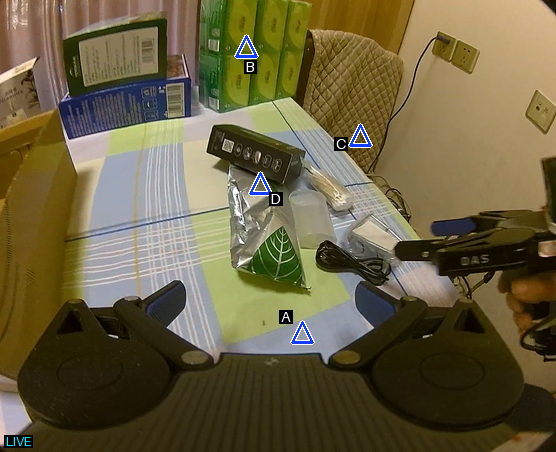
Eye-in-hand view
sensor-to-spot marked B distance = 44.5 cm
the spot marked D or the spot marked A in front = The spot marked A
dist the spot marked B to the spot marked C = 57.2 cm
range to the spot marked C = 87.3 cm
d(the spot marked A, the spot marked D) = 18.7 cm
